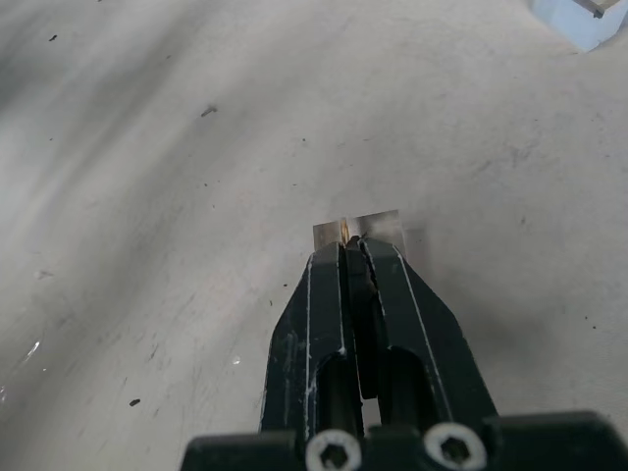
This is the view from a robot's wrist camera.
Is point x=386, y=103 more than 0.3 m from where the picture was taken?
No.

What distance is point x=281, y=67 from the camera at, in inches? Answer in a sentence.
The range from the camera to point x=281, y=67 is 7.3 in.

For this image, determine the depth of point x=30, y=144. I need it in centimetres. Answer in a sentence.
Point x=30, y=144 sits 21.2 cm from the camera.

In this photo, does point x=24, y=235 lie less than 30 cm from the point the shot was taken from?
Yes.

